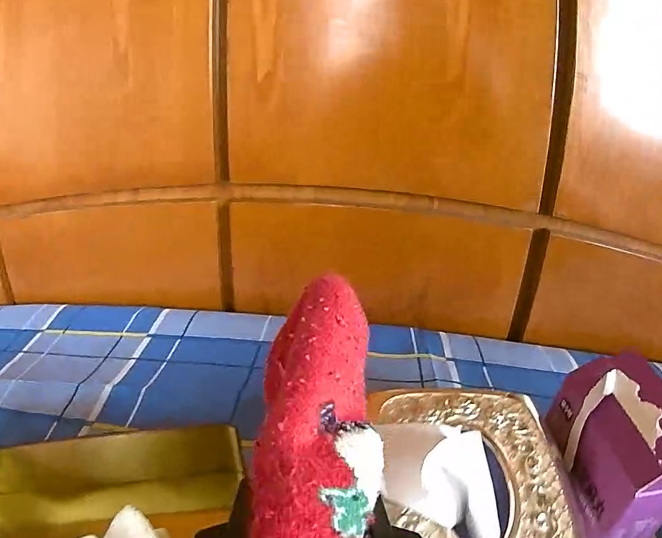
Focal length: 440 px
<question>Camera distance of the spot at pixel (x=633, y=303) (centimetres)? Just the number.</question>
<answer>51.1</answer>
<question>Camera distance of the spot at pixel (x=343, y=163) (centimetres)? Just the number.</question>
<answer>48.6</answer>
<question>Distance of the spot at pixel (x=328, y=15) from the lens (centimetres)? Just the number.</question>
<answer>42.4</answer>
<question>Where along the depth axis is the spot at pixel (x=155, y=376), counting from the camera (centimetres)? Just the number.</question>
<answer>41.2</answer>
